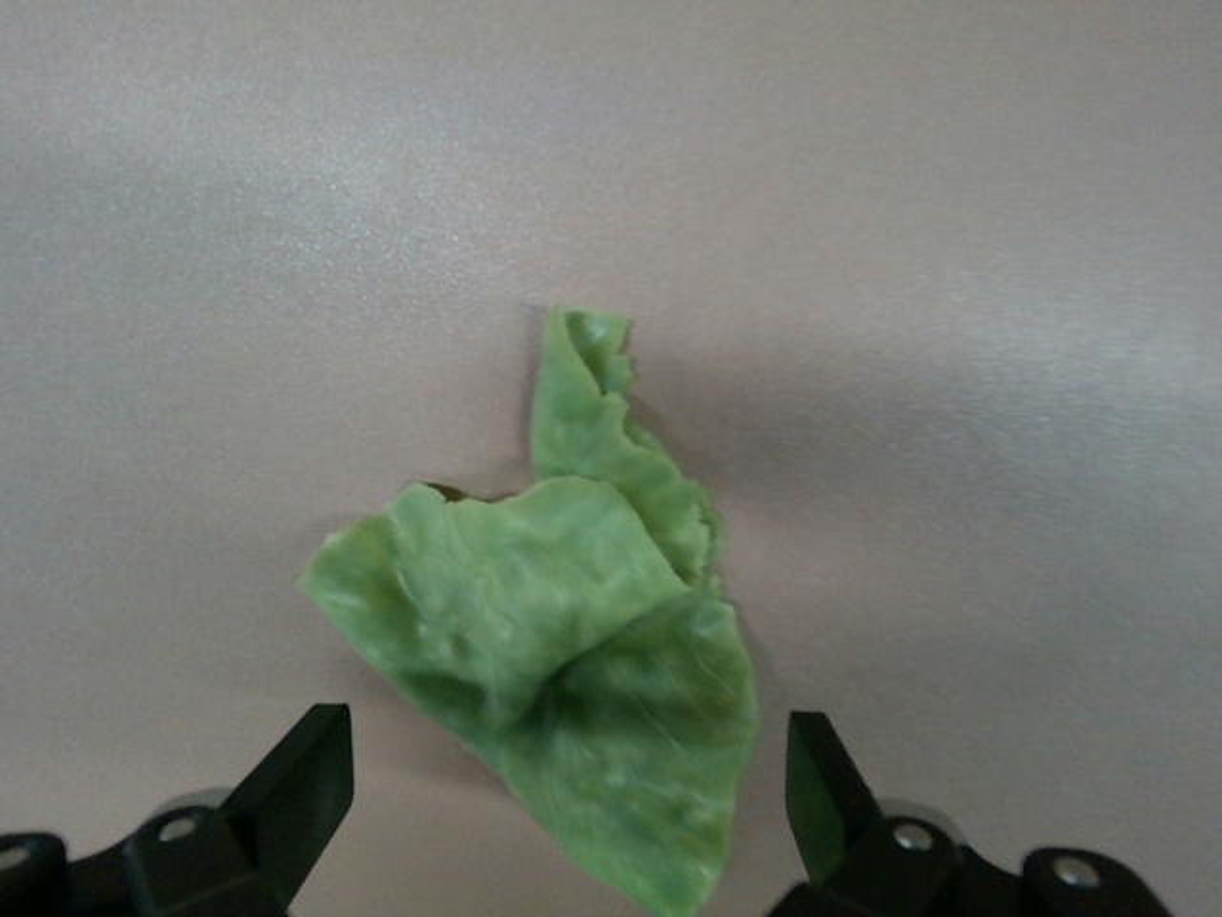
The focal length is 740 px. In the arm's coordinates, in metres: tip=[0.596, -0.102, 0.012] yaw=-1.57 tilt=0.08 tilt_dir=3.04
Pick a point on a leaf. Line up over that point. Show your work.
Leaf: at (573, 660)
Where the gripper would land: (572, 734)
Gap right in the image ≈ 0.001 m
Gap up in the image ≈ 0.018 m
Image right, in the arm's axes = (cos(yaw), sin(yaw)) = (cos(-1.57), sin(-1.57)) = (0.001, -1.000)
Image up, in the arm's axes = (-sin(yaw), cos(yaw)) = (1.000, 0.001)
Move = gap right × image right + gap up × image up = 0.001 × (0.001, -1.000) + 0.018 × (1.000, 0.001) = (0.018, -0.001) m
New position = tip + move = (0.596, -0.102) + (0.018, -0.001) = (0.614, -0.103) m
Length of the move = √(0.018² + (-0.001)²) = 0.018 m
Lined up before moving (within 0.02 m)? 0.018 < 0.02, so yes
